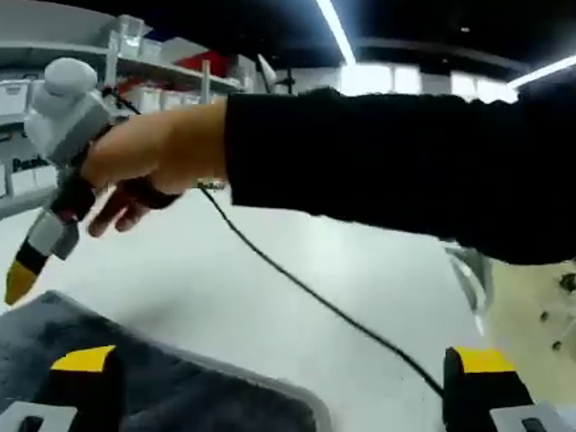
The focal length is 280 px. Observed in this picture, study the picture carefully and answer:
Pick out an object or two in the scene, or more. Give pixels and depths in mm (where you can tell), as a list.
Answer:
- black cable (307, 289)
- white table (185, 270): 343 mm

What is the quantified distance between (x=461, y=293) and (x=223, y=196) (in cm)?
66.8

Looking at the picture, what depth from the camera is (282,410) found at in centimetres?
13.8

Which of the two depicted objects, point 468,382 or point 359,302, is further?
point 359,302

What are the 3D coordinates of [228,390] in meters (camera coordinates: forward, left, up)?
(0.152, 0.038, -0.112)

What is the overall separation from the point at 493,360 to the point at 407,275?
27.7 centimetres

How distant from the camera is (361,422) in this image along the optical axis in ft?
0.46

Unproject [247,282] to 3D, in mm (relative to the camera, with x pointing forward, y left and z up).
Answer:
(322, 48, -78)

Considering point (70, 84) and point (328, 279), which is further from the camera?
point (328, 279)

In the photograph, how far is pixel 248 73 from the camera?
4.56m

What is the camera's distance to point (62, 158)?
0.524 feet

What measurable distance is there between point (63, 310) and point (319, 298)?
10.97 inches

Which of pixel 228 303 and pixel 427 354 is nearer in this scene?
pixel 427 354

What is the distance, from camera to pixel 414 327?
0.24m

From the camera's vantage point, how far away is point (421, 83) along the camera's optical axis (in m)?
4.44

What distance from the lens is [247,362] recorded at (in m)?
0.19

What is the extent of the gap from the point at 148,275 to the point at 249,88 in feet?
15.92

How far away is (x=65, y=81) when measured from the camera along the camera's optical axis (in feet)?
0.45
